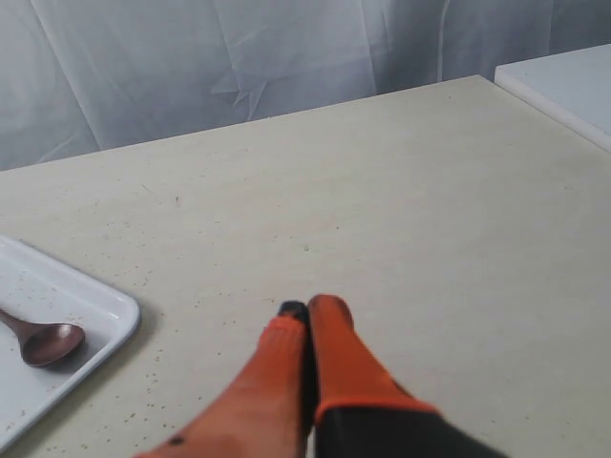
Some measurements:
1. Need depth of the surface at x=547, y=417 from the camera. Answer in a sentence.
The distance from the camera to the surface at x=547, y=417 is 8 inches.
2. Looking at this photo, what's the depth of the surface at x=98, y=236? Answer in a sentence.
Looking through the camera, the surface at x=98, y=236 is about 14 inches away.
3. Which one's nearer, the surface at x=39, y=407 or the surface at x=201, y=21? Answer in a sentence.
Comparing how far the surface at x=39, y=407 and the surface at x=201, y=21 are from the camera, the nearer is the surface at x=39, y=407.
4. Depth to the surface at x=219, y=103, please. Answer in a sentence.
Relative to the camera, the surface at x=219, y=103 sits at a depth of 23 inches.
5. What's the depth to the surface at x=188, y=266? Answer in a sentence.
From where the picture was taken, the surface at x=188, y=266 is about 12 inches away.
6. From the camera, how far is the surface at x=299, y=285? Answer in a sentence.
From the viewpoint of this photo, the surface at x=299, y=285 is 11 inches away.
